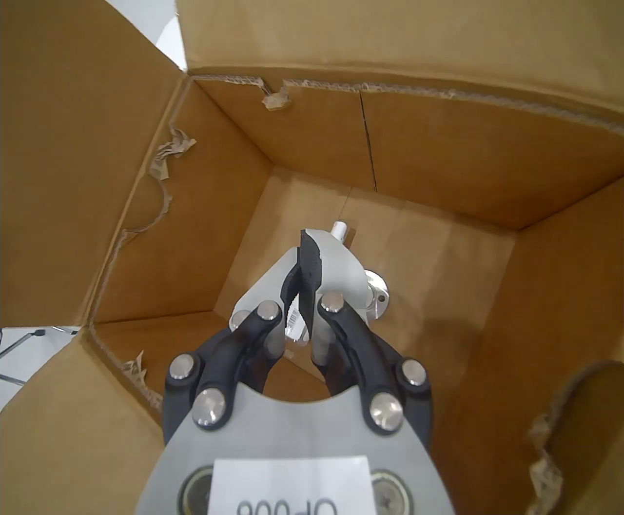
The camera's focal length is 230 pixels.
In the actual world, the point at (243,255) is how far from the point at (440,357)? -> 25 cm
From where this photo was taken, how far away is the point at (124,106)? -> 16 cm
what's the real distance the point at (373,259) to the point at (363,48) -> 19 cm
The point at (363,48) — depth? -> 12 cm
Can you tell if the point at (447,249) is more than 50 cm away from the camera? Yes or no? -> no
